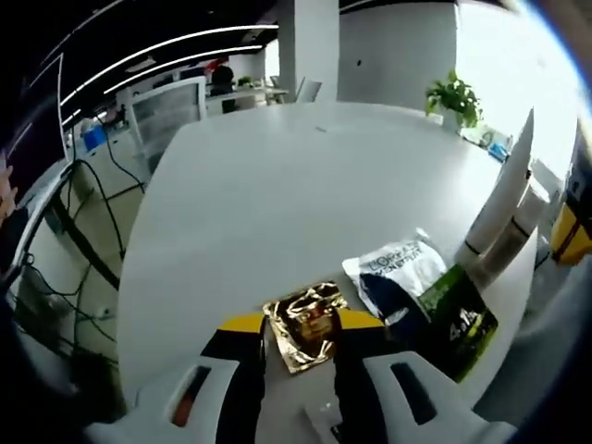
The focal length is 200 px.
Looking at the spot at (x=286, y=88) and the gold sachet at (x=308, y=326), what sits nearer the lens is the gold sachet at (x=308, y=326).
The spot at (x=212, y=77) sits 112.5in from the camera.
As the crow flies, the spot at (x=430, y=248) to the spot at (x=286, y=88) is 121.8in.
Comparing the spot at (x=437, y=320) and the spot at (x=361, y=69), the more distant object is the spot at (x=361, y=69).
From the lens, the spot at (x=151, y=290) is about 5.8in away.
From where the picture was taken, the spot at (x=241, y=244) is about 7.7in away.
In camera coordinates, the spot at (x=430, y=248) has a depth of 7.1in.
